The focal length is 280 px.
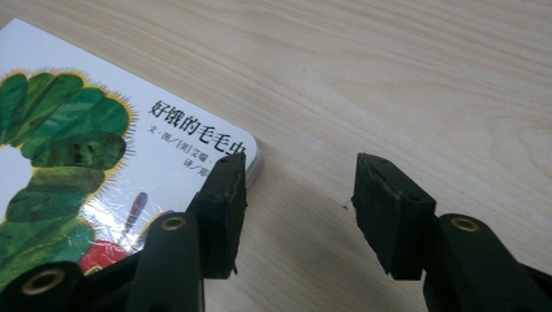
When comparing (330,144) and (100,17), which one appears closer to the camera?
(330,144)

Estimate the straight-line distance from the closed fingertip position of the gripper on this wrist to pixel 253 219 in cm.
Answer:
3.1

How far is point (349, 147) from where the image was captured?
0.436 feet

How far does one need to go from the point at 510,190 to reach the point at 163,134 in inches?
6.05

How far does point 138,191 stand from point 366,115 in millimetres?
110

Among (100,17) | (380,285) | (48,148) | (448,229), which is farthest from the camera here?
(100,17)

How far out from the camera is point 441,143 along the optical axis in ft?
0.422

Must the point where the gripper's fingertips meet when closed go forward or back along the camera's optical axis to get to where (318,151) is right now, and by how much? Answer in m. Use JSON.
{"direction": "forward", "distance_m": 0.022}

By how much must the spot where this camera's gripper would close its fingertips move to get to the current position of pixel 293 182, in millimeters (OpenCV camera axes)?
(-1, 6, 17)

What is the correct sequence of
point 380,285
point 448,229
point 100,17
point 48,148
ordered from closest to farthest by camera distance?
point 448,229
point 380,285
point 48,148
point 100,17

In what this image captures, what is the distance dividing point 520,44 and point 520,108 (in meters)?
0.038

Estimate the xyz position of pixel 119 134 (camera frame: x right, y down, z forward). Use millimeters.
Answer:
(-74, -10, 133)

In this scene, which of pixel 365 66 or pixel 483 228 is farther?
pixel 365 66

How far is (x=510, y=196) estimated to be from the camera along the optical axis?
0.117 m

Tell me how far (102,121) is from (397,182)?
13.3cm

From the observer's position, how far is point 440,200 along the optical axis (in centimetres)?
11.9

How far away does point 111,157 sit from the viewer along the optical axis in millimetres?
128

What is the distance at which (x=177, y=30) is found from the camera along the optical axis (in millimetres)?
174

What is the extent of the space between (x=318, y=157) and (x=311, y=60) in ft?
0.187

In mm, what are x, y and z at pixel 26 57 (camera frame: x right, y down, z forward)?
(-139, -55, 157)

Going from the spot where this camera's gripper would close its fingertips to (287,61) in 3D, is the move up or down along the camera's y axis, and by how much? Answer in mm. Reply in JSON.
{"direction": "up", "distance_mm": 58}

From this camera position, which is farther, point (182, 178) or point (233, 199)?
point (182, 178)

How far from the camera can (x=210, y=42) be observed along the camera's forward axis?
167 millimetres

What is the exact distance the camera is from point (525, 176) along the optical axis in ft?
0.392

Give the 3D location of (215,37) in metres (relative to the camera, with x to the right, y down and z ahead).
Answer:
(-0.036, -0.071, 0.168)

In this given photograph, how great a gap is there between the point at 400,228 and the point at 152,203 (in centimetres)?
9.6

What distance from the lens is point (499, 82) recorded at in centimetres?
13.7
